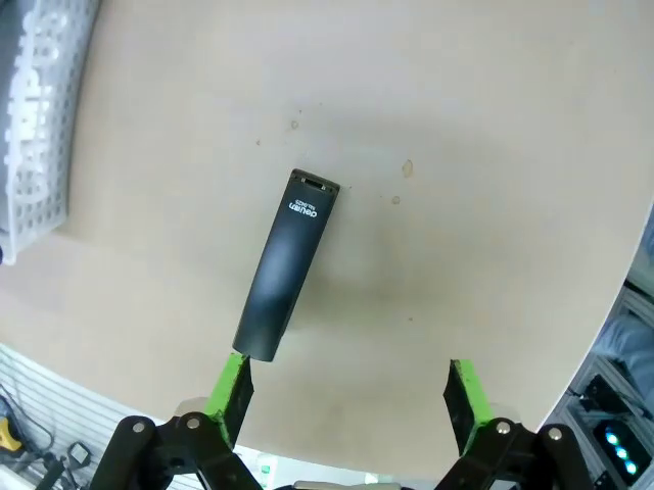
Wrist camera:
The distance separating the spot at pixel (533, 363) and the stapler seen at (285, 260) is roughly 24 centimeters.
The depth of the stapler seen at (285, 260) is 23 centimeters.
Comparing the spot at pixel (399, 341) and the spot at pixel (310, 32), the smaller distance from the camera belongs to the spot at pixel (310, 32).
